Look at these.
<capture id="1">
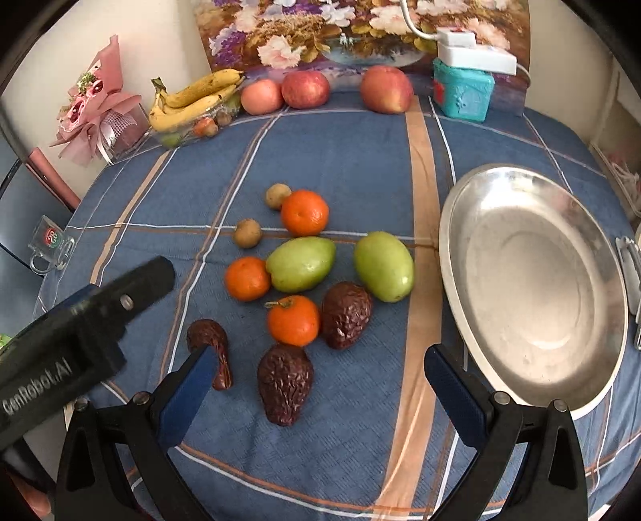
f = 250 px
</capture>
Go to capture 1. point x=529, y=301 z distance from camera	0.146 m
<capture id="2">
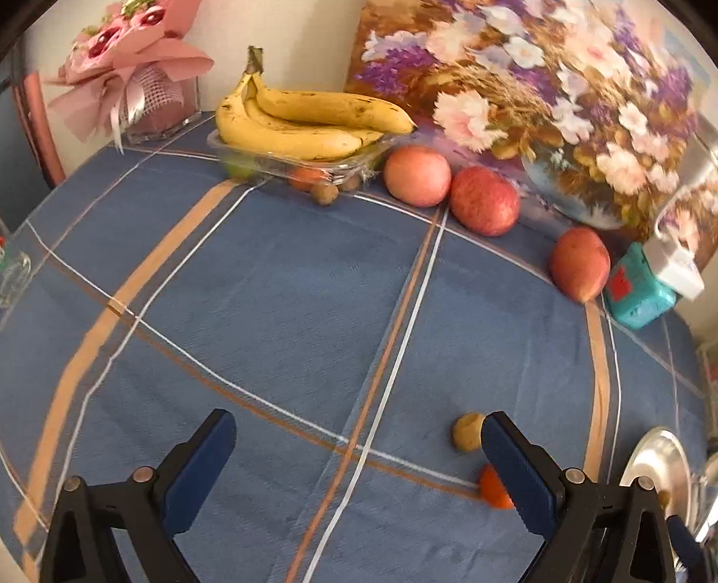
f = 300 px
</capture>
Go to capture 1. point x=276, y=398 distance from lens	0.136 m
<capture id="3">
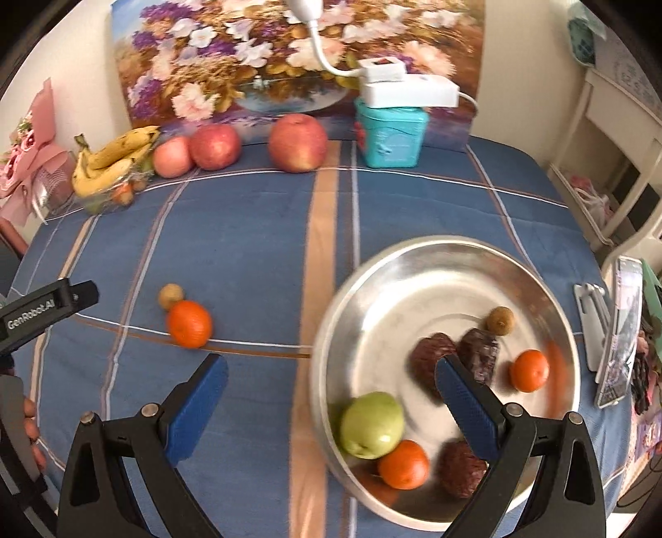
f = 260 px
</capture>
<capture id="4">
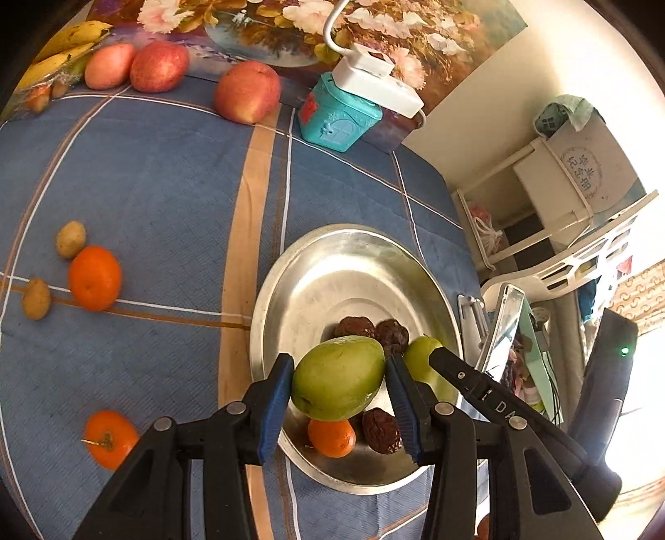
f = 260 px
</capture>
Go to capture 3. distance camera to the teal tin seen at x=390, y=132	0.249 m
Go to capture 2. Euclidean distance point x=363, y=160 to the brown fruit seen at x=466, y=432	0.236 m
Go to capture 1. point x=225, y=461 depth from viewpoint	0.135 m
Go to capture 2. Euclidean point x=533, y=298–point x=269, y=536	0.290 m
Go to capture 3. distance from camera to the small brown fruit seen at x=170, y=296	0.196 m
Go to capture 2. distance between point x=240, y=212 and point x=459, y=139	0.251 m
